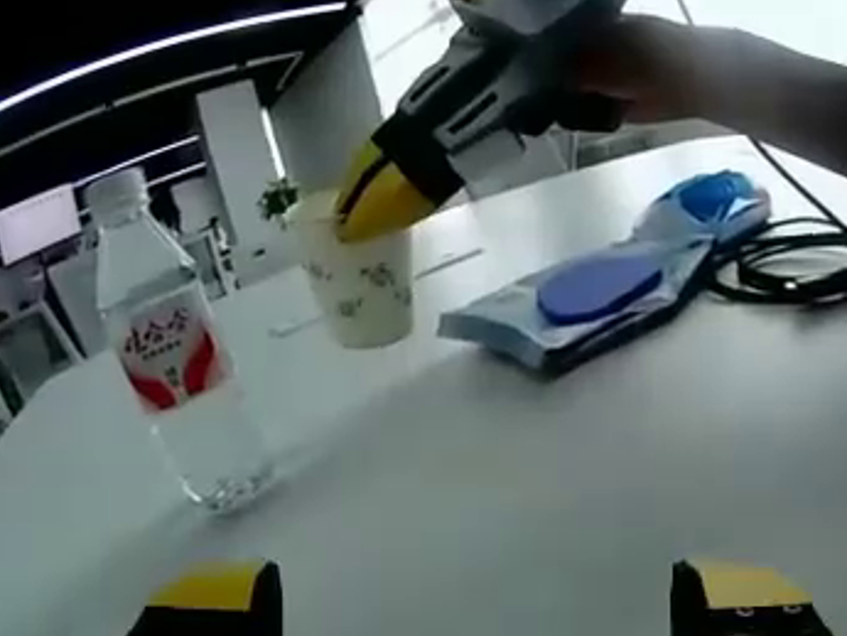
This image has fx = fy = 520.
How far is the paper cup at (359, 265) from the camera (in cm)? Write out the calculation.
Physical size ≈ 5.8 cm
Edge pixels: (310, 284), (408, 247)
Apparent size = √((408 - 310)² + (284 - 247)²) = 105 px
Depth = focal length × physical size / apparent size = 520 × 5.8 / 105 = 28.7 cm
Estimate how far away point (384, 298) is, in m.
0.279
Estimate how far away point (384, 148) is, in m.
0.240
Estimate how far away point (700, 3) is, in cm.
210.0
